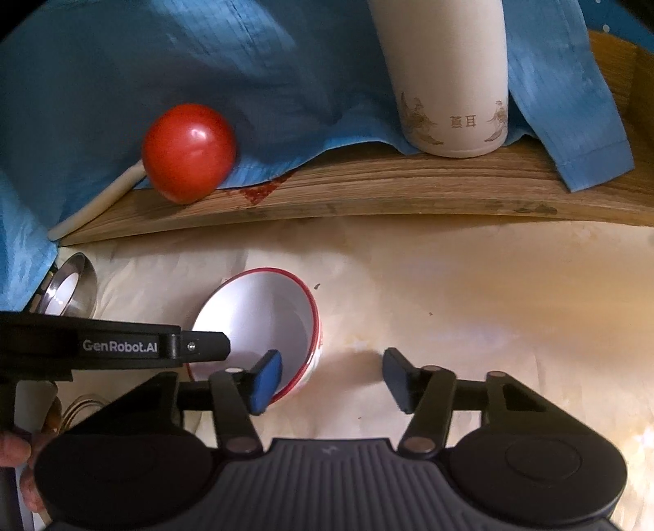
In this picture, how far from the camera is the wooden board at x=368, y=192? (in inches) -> 5.9 inches
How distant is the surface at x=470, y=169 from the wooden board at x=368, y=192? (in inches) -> 2.2 inches
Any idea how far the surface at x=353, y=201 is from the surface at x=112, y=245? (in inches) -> 14.1 inches
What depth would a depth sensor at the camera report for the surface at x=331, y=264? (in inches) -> 8.2 inches
